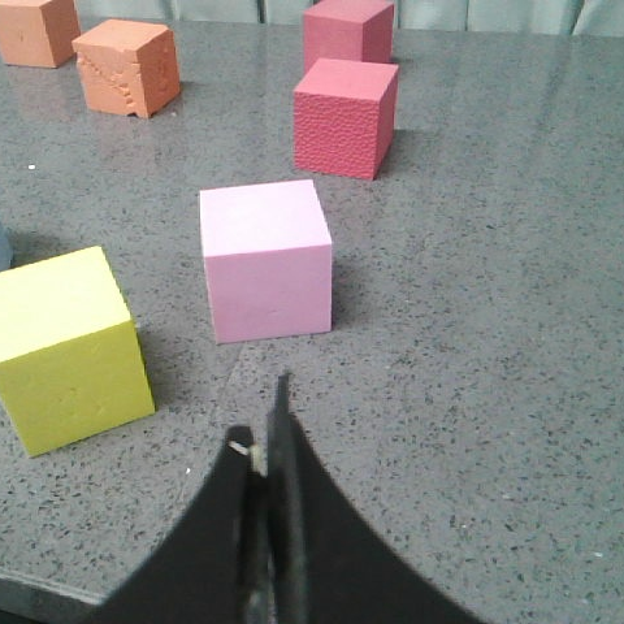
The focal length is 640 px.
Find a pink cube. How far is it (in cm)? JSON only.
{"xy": [267, 258], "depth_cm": 30.5}
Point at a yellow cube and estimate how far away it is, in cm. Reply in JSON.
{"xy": [65, 346], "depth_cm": 26.3}
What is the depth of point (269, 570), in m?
0.100
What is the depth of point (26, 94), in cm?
60.7
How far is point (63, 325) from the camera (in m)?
0.268
